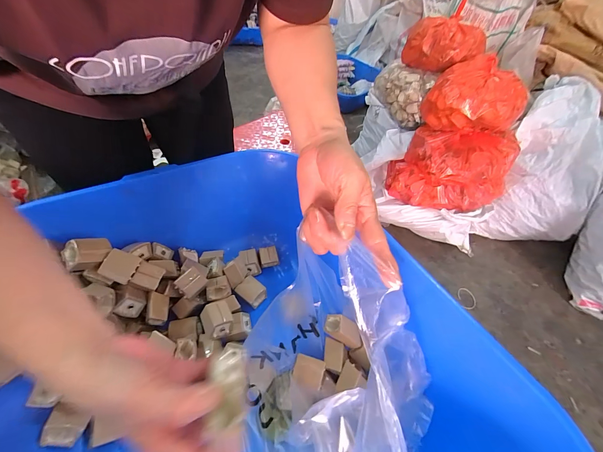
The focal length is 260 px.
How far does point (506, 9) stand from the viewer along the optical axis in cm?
109.2

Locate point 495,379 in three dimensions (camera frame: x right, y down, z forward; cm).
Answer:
(19.9, 15.7, 26.9)

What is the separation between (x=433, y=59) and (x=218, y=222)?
3.619 feet

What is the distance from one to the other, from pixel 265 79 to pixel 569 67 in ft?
5.807

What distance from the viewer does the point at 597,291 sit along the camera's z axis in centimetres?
96.2

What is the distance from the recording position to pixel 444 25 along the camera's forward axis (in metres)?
1.021

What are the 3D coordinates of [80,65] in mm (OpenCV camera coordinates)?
(-177, -129, 211)

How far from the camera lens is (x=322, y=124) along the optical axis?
0.860 ft

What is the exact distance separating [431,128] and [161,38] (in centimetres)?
102.6

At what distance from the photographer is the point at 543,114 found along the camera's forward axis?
1001 millimetres

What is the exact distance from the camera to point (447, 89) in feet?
2.939

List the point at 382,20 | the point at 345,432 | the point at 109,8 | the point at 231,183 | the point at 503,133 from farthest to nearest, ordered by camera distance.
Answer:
the point at 382,20 > the point at 503,133 > the point at 231,183 > the point at 345,432 > the point at 109,8

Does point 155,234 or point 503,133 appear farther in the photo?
point 503,133

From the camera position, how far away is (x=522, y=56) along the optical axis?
1130mm

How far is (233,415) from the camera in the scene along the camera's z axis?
19.6cm

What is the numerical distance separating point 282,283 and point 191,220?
0.662ft

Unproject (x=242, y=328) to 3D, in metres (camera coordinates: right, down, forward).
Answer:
(-0.091, 0.159, 0.408)

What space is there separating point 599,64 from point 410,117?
87.6cm

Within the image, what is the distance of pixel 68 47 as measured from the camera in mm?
191

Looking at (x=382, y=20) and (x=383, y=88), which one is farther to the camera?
(x=382, y=20)

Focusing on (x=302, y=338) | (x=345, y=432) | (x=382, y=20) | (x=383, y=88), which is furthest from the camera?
(x=382, y=20)

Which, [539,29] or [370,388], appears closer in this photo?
[370,388]

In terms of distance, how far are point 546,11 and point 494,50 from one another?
41.8cm
